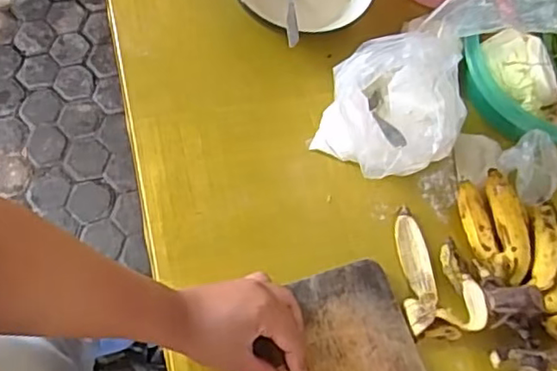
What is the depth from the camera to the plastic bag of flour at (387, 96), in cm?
62.6
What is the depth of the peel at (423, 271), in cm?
61.2
